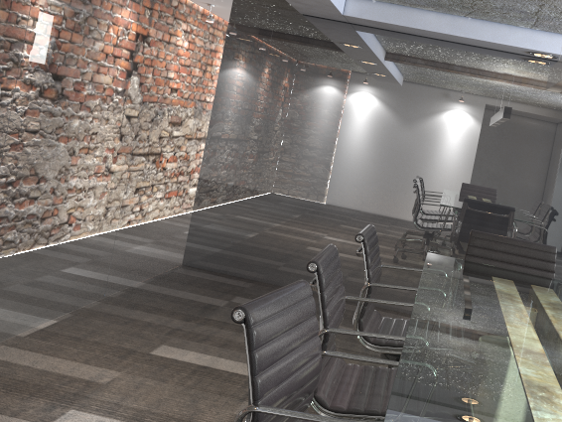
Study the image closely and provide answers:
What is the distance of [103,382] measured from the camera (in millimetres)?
3859

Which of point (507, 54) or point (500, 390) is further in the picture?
point (507, 54)

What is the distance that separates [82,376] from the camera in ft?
12.8

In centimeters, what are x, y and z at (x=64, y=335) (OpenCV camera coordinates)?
(-104, 59, 445)

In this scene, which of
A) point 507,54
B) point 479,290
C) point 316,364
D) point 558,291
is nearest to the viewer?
point 316,364

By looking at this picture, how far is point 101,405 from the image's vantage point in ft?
11.8

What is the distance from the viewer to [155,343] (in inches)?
180

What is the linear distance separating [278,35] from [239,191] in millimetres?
1199

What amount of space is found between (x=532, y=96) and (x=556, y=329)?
3519 millimetres

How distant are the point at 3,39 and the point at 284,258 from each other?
3409 millimetres

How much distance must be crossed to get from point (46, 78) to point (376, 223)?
3.10 metres

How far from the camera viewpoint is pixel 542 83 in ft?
20.2

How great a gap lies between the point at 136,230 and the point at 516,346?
3.41 m

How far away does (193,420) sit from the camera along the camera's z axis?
3595 mm

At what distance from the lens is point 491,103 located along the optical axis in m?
6.24

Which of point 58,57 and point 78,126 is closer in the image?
point 58,57

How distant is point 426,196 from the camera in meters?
6.38

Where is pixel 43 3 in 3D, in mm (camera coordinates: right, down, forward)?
(-1011, -888, 3813)

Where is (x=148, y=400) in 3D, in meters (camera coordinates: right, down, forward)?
(-0.54, 0.77, 3.74)

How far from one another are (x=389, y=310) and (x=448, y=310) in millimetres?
3514

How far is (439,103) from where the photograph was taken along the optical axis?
249 inches

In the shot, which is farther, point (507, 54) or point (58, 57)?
point (507, 54)

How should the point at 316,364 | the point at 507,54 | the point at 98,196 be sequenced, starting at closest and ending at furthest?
the point at 316,364 → the point at 98,196 → the point at 507,54
